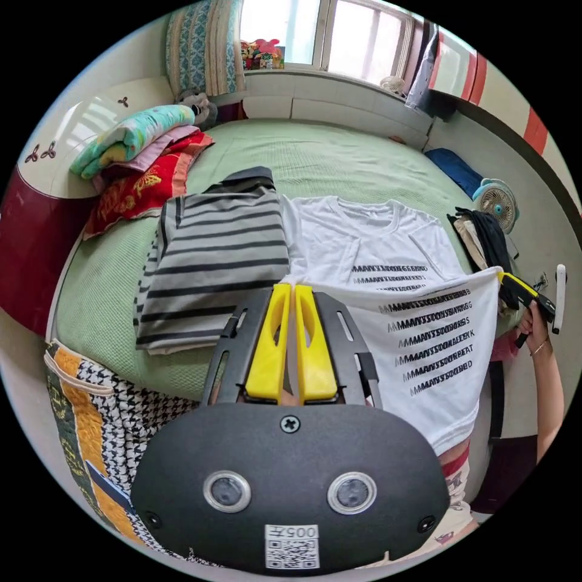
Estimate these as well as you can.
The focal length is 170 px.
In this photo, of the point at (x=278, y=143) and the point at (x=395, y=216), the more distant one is the point at (x=278, y=143).
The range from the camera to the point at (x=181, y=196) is 32.8cm.
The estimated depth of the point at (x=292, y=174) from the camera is 45.3cm.
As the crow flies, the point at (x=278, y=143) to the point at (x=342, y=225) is 60.8cm.
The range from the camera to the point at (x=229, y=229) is 29.3cm.
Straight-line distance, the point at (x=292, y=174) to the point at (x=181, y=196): 33.0cm.
